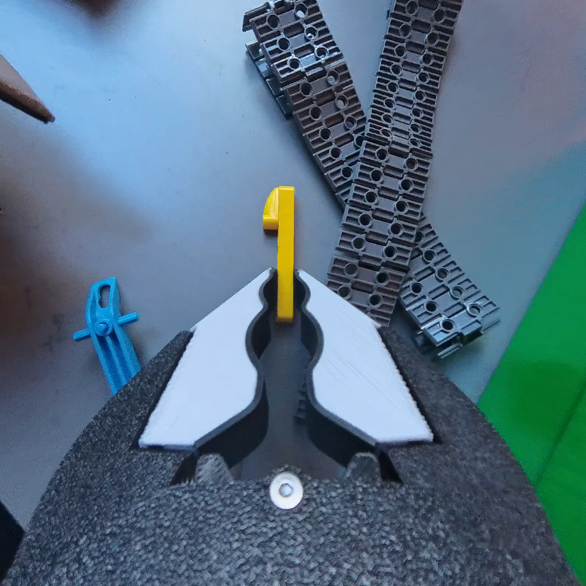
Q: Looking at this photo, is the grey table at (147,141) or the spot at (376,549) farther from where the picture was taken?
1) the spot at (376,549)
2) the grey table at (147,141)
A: 2
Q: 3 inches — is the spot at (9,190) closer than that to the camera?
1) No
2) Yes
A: 1
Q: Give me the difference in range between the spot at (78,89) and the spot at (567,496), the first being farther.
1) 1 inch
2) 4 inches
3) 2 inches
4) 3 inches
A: 4
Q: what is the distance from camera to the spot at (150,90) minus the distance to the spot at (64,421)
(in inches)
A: 1 inch
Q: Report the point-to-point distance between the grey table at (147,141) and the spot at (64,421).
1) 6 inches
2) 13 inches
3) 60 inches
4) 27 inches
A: 1
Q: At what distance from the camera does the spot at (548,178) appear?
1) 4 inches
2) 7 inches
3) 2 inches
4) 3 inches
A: 2
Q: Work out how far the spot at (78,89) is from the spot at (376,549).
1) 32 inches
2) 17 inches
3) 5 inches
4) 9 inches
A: 4
